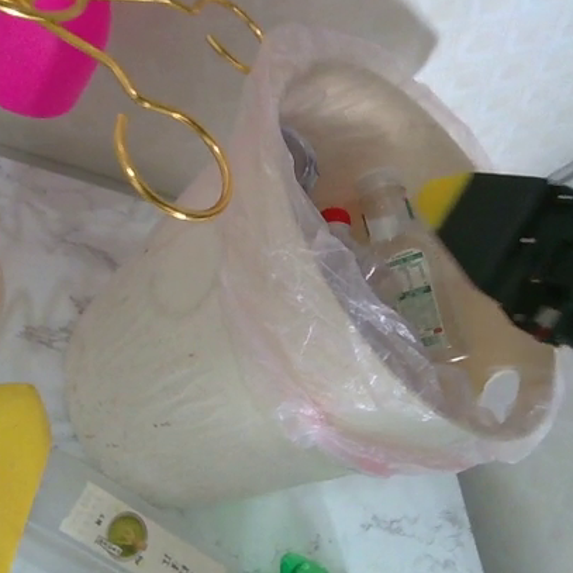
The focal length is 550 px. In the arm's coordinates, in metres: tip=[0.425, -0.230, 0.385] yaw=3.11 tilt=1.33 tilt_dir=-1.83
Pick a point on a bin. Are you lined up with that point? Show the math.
Bin: pixel (192, 389)
Where the gripper would land if it went straight down: left of the picture
Error right in the picture: about 0.077 m
Error up in the picture: about 0.101 m
Picture right, in the arm's axes = (cos(yaw), sin(yaw)) = (cos(3.11), sin(3.11)) = (-1.000, 0.032)
Picture up, in the arm's axes = (-sin(yaw), cos(yaw)) = (-0.032, -1.000)
Move = error right * picture right + error up * picture up = 0.077 * (-1.000, 0.032) + 0.101 * (-0.032, -1.000) = (-0.080, -0.099) m
Target = tip + move = (0.425, -0.230) + (-0.080, -0.099) = (0.345, -0.329) m
Distance to move = sqrt((-0.080)^2 + (-0.099)^2) = 0.127 m
Lined up (within 0.02 m)? 0.127 >= 0.02, so no
